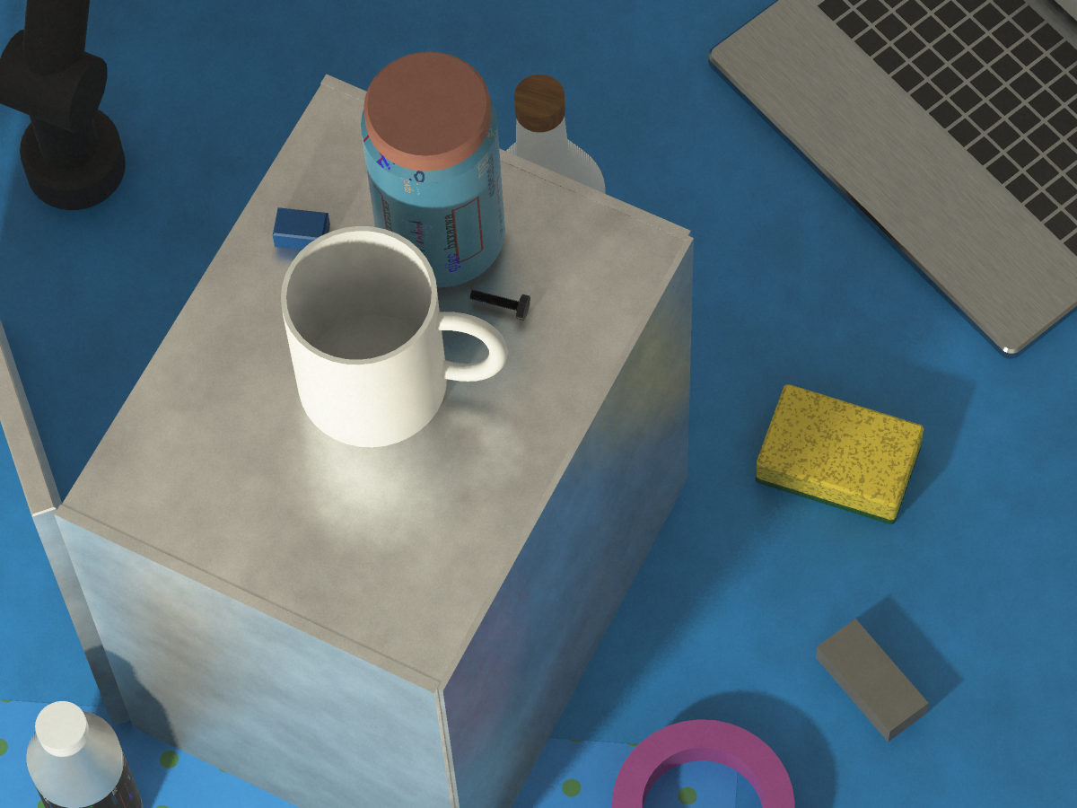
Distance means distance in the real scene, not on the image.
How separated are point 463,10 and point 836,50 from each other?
26.3cm

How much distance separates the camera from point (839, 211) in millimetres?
2370

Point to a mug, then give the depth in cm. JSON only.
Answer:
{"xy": [372, 317], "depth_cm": 196.6}

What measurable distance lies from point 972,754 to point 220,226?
624mm

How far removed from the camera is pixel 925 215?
7.719ft

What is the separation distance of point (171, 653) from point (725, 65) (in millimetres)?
630

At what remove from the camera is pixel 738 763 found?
2.182 meters

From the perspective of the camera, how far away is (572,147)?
2.132 meters

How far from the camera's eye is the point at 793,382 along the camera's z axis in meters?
2.314

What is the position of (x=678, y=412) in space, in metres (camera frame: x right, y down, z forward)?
(0.087, 0.005, 2.162)

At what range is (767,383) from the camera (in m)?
2.314

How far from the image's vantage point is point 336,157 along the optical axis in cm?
201.7

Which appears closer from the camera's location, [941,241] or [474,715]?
[474,715]

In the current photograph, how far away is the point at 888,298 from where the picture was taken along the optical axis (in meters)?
2.339

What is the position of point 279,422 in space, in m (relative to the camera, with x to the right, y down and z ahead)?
(-0.144, 0.010, 1.944)

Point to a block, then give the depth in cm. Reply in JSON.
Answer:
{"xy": [871, 680], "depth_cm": 220.0}

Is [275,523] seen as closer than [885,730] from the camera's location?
Yes

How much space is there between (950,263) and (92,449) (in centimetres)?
58.4

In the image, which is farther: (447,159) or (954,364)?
(954,364)
